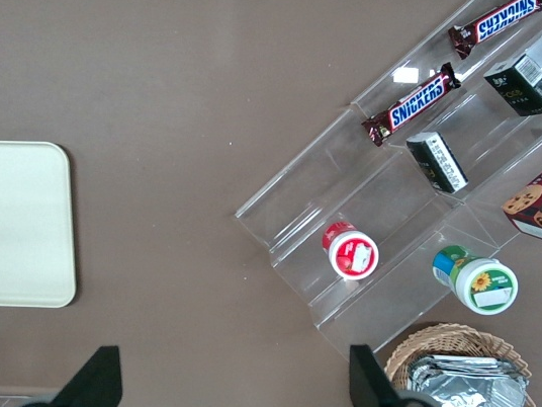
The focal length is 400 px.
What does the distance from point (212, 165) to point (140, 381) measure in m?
0.379

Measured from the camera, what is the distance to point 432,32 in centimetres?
57.1

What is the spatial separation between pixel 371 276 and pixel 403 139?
20.1 cm

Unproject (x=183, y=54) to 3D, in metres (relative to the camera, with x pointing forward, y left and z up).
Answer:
(0.579, 0.126, 0.214)

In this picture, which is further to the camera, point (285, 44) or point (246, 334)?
point (246, 334)

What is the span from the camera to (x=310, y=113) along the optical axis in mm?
590

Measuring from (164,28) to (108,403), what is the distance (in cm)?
55.3

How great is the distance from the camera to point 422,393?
0.597 metres

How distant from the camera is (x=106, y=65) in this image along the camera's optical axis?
58.3 cm

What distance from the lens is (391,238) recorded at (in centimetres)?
61.1

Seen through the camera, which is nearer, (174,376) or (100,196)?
(100,196)

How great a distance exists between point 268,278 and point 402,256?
0.203 metres

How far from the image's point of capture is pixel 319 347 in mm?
644

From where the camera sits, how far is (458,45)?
0.543 m

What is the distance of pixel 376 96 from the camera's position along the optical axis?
580 mm

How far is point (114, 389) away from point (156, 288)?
52.2 centimetres

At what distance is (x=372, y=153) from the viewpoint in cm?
59.7

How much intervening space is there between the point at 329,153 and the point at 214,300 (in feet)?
0.948

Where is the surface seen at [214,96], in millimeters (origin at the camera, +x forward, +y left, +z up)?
(588, 82, 156)

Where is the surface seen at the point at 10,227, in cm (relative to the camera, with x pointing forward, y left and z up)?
(62.1, 40.6, -3.7)
